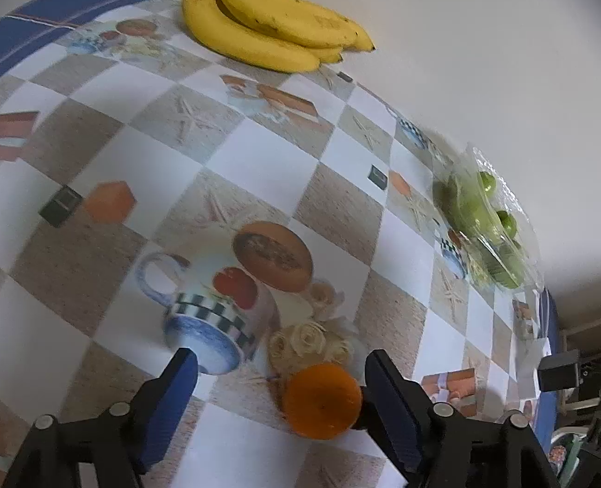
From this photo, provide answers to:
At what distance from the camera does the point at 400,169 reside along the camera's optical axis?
278mm

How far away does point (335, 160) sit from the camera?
0.754ft

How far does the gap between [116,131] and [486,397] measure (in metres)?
0.406

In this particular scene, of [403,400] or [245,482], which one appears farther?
[245,482]

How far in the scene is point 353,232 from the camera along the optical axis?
0.676 ft

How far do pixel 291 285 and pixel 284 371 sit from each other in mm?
51

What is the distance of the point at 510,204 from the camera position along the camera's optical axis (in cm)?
33.1

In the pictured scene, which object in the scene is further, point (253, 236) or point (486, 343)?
point (486, 343)

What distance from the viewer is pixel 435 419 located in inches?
2.53

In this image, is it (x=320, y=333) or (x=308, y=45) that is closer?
(x=320, y=333)

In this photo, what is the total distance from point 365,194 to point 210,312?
0.155 m

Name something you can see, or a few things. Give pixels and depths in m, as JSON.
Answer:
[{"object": "orange", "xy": [323, 401], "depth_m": 0.117}]

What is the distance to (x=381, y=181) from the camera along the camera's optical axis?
0.249m

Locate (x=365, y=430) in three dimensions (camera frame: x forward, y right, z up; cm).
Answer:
(15.1, 4.4, -11.9)

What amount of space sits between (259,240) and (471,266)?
24.5 cm

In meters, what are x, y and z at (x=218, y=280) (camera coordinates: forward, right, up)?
(0.148, -0.044, -0.019)

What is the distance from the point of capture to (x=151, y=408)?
6.0 cm

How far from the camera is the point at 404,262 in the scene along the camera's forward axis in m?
0.220
